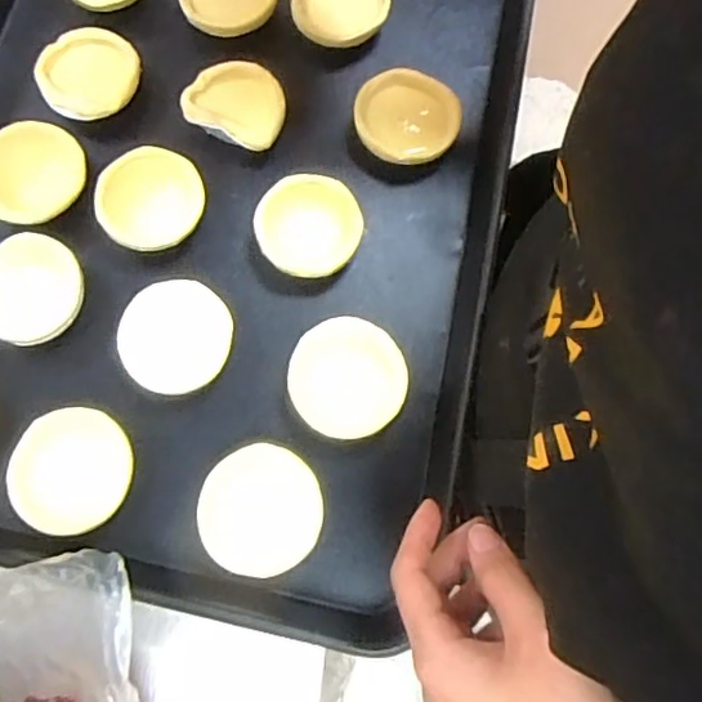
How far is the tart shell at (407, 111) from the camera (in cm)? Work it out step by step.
Edges: (352, 118), (463, 118)
Physical span ≈ 7.8 cm
Apparent span = 463 - 352 = 111 px
Focal length ≈ 720 px
Distance = focal length × physical span / apparent span = 720 × 7.8 / 111 = 50.6 cm
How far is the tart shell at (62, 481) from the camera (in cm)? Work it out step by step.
Edges: (70, 407), (70, 538)
Physical span ≈ 8.0 cm
Apparent span = 538 - 407 = 131 px
Distance = focal length × physical span / apparent span = 720 × 8.0 / 131 = 44.0 cm
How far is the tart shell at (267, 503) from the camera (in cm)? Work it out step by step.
Edges: (260, 442), (260, 580)
Physical span ≈ 8.3 cm
Apparent span = 580 - 442 = 138 px
Distance = focal length × physical span / apparent span = 720 × 8.3 / 138 = 43.3 cm
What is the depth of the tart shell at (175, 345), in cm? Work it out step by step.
Edges: (174, 279), (174, 397)
Physical span ≈ 7.6 cm
Apparent span = 397 - 279 = 118 px
Distance = focal length × physical span / apparent span = 720 × 7.6 / 118 = 46.4 cm
